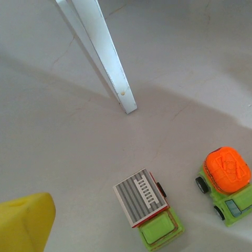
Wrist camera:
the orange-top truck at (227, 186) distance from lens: 131mm
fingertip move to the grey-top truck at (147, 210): 5mm left, 31mm down and 23mm forward
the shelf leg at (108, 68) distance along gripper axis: 71mm
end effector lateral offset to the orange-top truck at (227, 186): 46mm right
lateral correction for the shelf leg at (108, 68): left
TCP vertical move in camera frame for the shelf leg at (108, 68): up
